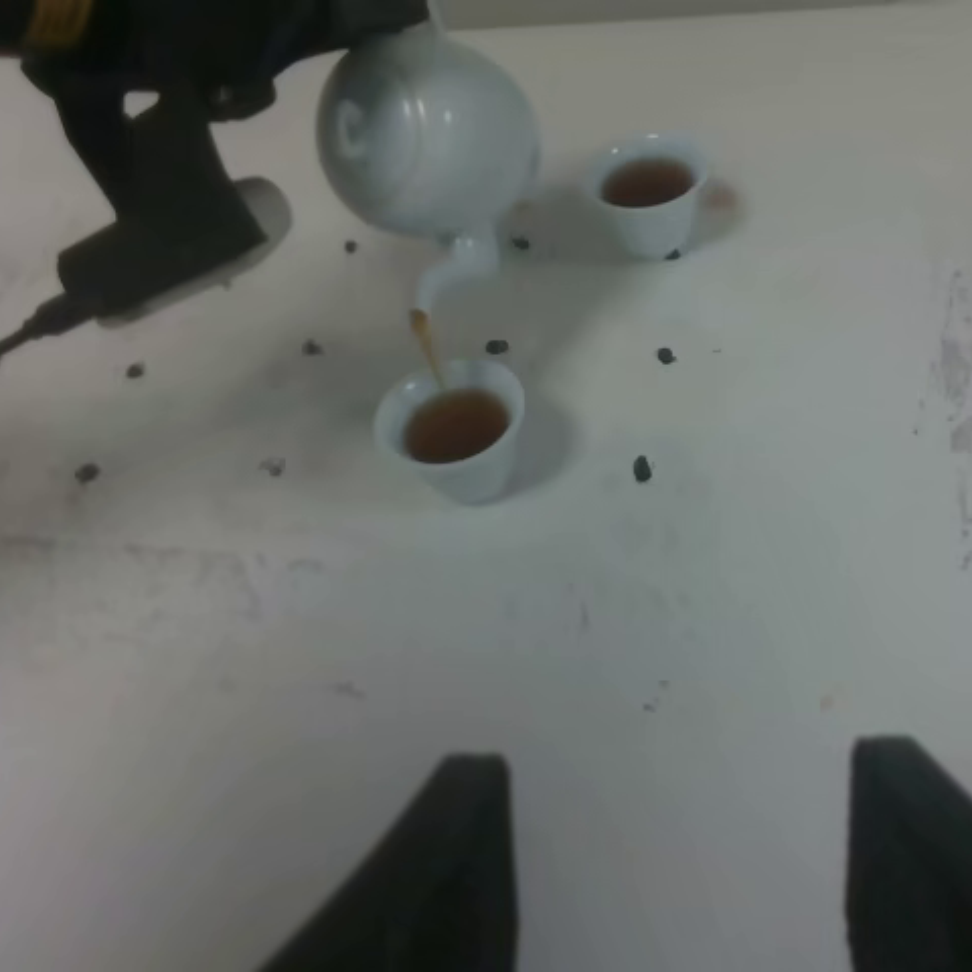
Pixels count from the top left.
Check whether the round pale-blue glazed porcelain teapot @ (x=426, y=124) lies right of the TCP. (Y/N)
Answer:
N
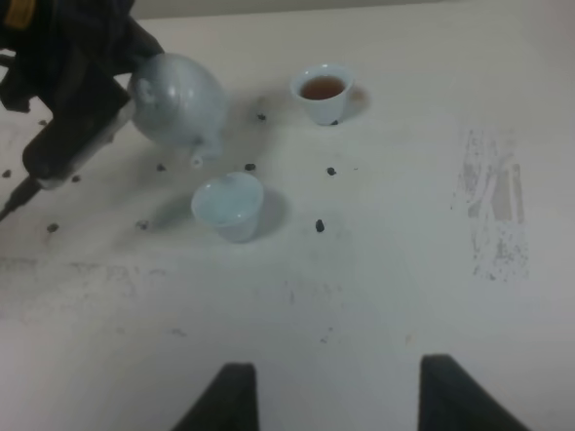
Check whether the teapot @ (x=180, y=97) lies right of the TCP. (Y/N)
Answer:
N
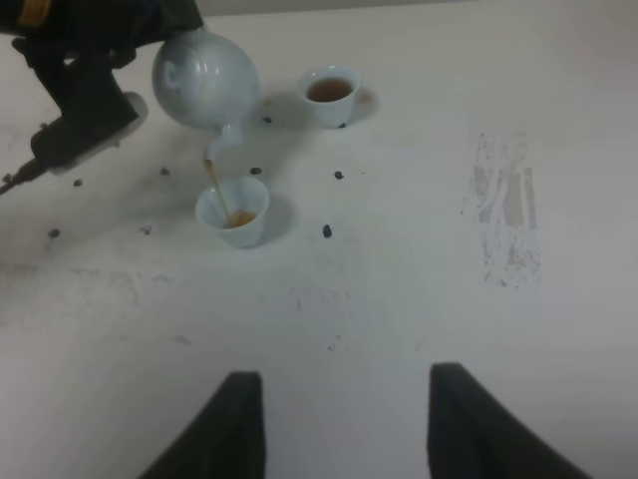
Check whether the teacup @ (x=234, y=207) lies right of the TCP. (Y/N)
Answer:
N
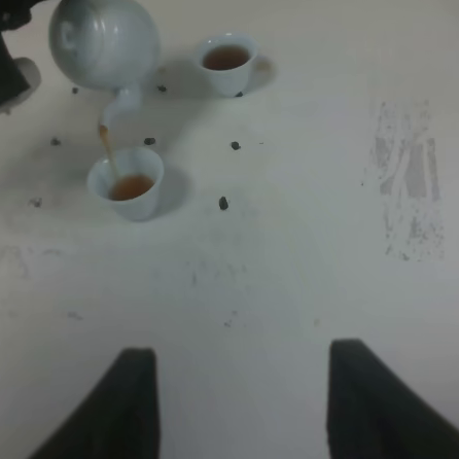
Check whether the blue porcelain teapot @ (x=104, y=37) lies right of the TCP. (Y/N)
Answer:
N
